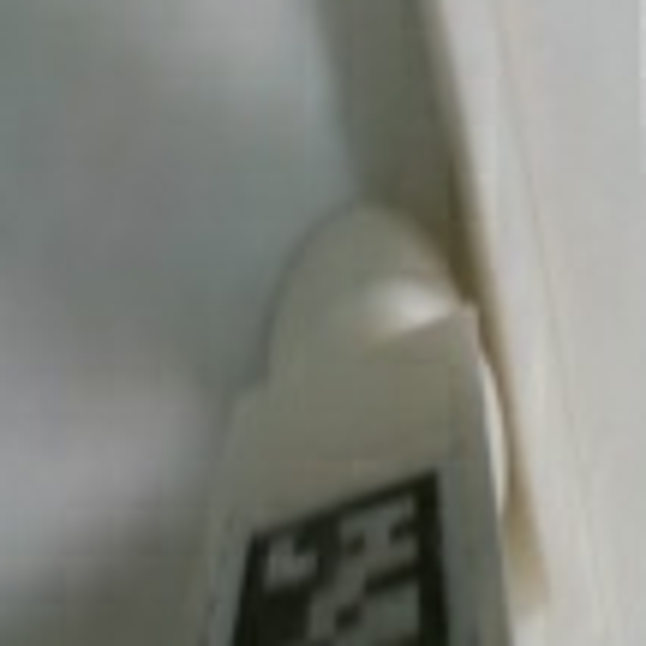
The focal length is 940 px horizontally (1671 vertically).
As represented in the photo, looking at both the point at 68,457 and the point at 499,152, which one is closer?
the point at 499,152

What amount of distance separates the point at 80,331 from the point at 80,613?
1.11 inches

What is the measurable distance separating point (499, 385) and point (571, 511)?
1.4 centimetres

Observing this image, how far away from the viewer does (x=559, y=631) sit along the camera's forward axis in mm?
135

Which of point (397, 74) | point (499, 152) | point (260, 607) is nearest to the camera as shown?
point (260, 607)

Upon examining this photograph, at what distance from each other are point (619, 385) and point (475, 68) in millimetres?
33

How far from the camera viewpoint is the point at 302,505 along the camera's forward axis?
0.100m

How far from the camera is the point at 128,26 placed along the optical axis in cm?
14.4

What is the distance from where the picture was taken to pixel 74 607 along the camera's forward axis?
0.160 m

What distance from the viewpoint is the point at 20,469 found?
0.155 metres

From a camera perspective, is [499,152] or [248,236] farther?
[248,236]

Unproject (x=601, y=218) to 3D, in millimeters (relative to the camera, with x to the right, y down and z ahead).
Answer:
(37, -8, 125)

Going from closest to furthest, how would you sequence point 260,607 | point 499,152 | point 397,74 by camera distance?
point 260,607 → point 499,152 → point 397,74

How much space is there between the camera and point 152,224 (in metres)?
0.149

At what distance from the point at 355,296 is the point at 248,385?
30mm

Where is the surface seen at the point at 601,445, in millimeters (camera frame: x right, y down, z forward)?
(39, 10, 130)

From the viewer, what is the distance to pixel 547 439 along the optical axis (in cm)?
13.0

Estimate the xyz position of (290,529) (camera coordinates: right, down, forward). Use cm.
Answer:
(-0.3, 1.2, 9.8)

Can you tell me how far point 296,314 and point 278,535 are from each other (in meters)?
0.045

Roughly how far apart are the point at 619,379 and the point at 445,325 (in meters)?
0.029

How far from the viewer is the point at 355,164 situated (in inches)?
5.88

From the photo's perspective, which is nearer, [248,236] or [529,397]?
[529,397]

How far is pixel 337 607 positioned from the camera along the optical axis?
0.087 m
